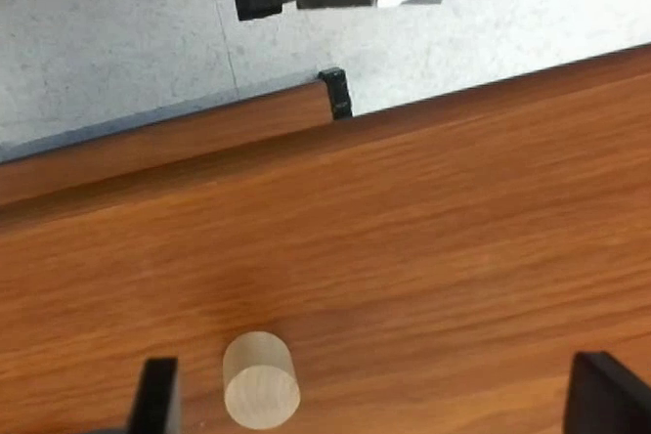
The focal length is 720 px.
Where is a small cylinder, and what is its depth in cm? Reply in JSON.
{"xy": [258, 371], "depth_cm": 27.2}
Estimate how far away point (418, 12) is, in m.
0.967
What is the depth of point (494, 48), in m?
0.988
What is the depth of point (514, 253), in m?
0.291
